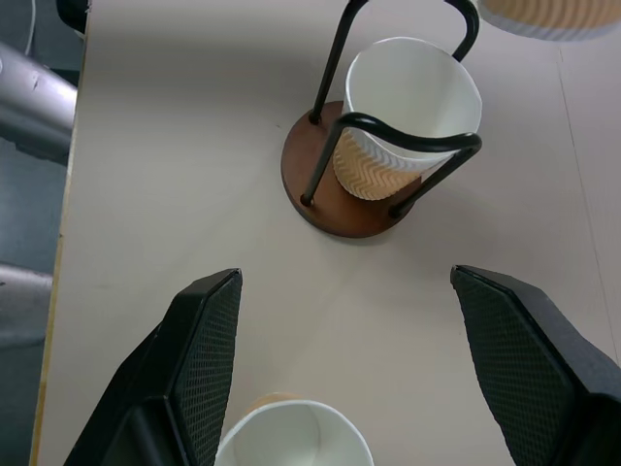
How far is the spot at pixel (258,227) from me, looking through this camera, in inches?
~10.6 in

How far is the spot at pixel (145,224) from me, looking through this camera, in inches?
~10.0 in

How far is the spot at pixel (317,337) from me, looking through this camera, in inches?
~10.2 in

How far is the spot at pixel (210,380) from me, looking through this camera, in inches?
~2.9 in

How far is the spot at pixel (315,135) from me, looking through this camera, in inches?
~11.2 in

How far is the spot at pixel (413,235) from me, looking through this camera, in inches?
~11.3 in

